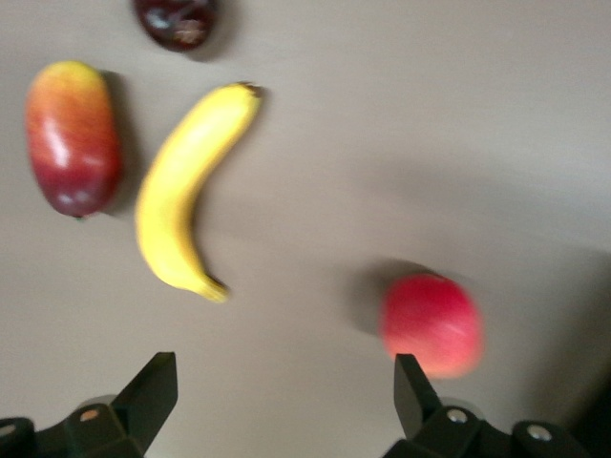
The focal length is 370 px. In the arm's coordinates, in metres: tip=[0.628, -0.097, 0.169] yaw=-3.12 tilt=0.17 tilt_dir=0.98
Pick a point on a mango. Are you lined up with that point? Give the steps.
Mango: at (71, 137)
Where the gripper would land: (316, 258)
Offset right in the picture ≈ -0.178 m
Offset up in the picture ≈ 0.108 m
Picture right, in the arm's axes = (cos(yaw), sin(yaw)) = (cos(-3.12), sin(-3.12)) = (-1.000, -0.022)
Picture up, in the arm's axes = (-sin(yaw), cos(yaw)) = (0.022, -1.000)
Move = offset right × picture right + offset up × picture up = -0.178 × (-1.000, -0.022) + 0.108 × (0.022, -1.000) = (0.180, -0.104) m
Target = tip + move = (0.628, -0.097) + (0.180, -0.104) = (0.808, -0.201) m
Distance to move = √(0.180² + (-0.104)²) = 0.208 m
Lined up (within 0.02 m)? 0.208 ≥ 0.02, so no
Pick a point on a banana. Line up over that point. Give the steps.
Banana: at (185, 189)
Where the gripper would land: (316, 258)
Offset right in the picture ≈ -0.100 m
Offset up in the picture ≈ 0.066 m
Picture right, in the arm's axes = (cos(yaw), sin(yaw)) = (cos(-3.12), sin(-3.12)) = (-1.000, -0.022)
Picture up, in the arm's axes = (-sin(yaw), cos(yaw)) = (0.022, -1.000)
Move = offset right × picture right + offset up × picture up = -0.100 × (-1.000, -0.022) + 0.066 × (0.022, -1.000) = (0.101, -0.064) m
Target = tip + move = (0.628, -0.097) + (0.101, -0.064) = (0.729, -0.161) m
Distance to move = √(0.101² + (-0.064)²) = 0.120 m
Lined up before the move (within 0.02 m)? 0.120 ≥ 0.02, so no
